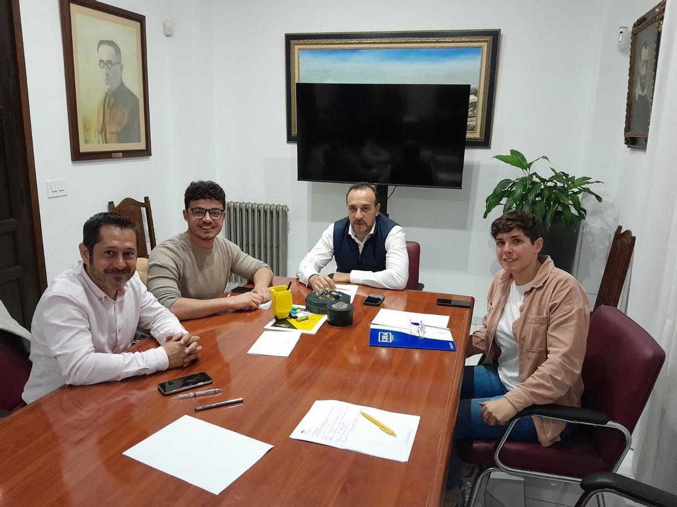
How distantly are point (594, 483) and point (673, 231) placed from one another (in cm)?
110

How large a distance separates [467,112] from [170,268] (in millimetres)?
2443

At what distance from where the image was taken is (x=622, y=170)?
338 centimetres

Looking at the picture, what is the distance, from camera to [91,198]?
3488 mm

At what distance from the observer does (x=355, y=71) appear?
13.3ft

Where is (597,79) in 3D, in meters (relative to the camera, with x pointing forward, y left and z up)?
(3.52, -1.84, 1.24)

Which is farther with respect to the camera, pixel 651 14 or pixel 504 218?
pixel 651 14

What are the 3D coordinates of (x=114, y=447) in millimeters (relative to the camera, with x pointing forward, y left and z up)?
(1159, 525, -455)

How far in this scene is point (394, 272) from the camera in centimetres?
253

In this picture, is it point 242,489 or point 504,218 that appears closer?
point 242,489

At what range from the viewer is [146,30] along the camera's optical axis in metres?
3.90

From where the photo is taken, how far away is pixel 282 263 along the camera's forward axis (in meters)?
4.50

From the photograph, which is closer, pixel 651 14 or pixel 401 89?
pixel 651 14

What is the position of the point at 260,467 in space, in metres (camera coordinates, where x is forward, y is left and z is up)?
(1.11, 0.17, -0.48)

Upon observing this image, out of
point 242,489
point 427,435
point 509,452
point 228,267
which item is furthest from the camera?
point 228,267

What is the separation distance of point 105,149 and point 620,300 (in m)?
3.60

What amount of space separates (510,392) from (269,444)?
2.72 ft

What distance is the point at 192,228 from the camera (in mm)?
2234

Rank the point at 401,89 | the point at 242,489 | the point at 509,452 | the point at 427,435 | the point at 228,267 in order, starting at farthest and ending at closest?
1. the point at 401,89
2. the point at 228,267
3. the point at 509,452
4. the point at 427,435
5. the point at 242,489

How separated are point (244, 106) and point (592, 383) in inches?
143

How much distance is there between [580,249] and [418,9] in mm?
2230

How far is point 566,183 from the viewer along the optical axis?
11.0 feet

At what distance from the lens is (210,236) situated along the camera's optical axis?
2232 mm
